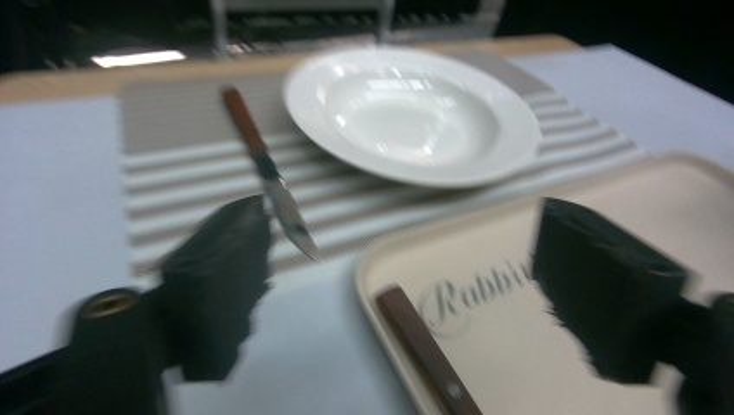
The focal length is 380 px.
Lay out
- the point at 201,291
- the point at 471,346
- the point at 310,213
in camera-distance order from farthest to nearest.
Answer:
the point at 310,213
the point at 471,346
the point at 201,291

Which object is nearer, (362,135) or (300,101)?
(300,101)

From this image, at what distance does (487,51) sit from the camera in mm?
524

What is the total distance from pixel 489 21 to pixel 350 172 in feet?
9.34

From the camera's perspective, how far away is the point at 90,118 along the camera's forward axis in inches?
11.85

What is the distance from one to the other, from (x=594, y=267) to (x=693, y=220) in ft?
1.05

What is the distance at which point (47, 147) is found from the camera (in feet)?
0.89

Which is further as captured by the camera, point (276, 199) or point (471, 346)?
point (276, 199)

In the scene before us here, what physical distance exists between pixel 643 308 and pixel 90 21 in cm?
208.0

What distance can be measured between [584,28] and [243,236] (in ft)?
4.55

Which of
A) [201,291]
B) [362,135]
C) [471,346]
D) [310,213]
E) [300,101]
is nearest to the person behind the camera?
[201,291]

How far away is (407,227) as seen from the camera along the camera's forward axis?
0.855 ft

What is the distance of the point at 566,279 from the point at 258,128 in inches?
11.21

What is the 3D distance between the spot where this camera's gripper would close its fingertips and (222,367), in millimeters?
61

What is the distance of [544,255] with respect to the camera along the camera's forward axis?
91 millimetres

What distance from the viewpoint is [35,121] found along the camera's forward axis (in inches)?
11.42

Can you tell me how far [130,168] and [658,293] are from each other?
301 mm

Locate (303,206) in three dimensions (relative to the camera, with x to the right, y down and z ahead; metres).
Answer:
(-0.044, -0.001, 0.262)

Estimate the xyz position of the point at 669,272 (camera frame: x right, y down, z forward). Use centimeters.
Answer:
(5.1, 1.1, 6.3)

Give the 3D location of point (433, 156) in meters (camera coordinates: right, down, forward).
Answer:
(0.055, -0.043, 0.313)

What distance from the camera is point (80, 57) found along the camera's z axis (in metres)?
1.55

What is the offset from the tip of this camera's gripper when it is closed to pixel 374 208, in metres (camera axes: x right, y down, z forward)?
(-0.004, -0.007, 0.156)

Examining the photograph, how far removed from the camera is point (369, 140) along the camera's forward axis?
0.32 m

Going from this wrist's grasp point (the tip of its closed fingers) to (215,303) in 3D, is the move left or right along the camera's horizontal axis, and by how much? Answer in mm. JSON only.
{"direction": "left", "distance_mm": 36}

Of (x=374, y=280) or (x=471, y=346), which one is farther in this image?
(x=374, y=280)

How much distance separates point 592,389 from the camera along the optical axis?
19.3 cm

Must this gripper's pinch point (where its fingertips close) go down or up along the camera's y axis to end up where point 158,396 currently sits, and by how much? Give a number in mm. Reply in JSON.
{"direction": "down", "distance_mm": 17}
